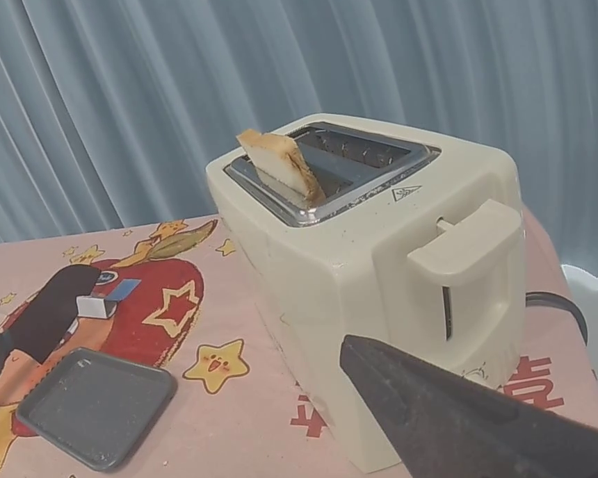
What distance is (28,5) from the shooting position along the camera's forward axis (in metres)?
0.797

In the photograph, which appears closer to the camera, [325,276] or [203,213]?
[325,276]

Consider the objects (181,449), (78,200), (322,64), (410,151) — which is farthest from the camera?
(78,200)

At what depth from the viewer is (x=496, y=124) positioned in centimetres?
93.4

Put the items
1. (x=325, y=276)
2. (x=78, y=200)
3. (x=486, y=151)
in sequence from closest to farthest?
1. (x=325, y=276)
2. (x=486, y=151)
3. (x=78, y=200)

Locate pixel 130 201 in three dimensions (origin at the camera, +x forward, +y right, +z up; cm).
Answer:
(120.9, -60.4, 12.5)

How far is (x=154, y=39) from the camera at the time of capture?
87.3 cm

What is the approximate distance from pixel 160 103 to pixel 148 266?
763 mm

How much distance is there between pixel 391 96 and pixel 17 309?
94.7 cm

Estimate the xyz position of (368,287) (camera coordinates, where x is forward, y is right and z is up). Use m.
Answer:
(0.153, 0.028, -0.020)

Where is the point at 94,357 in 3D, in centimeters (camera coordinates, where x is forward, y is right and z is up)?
(34.8, -21.0, -13.9)

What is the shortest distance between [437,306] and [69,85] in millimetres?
1257

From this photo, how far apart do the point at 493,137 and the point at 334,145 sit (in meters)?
0.870

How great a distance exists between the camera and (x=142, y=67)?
0.984 metres

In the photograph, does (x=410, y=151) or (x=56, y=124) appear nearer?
(x=410, y=151)

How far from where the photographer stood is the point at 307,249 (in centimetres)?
16.2

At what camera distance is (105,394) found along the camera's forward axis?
31.1cm

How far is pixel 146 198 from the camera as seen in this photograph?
122.7 cm

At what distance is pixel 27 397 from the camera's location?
0.976 ft

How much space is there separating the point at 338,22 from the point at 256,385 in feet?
2.843

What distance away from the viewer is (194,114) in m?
1.004

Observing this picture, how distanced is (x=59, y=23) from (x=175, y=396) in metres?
1.209

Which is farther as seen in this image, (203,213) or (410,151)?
(203,213)
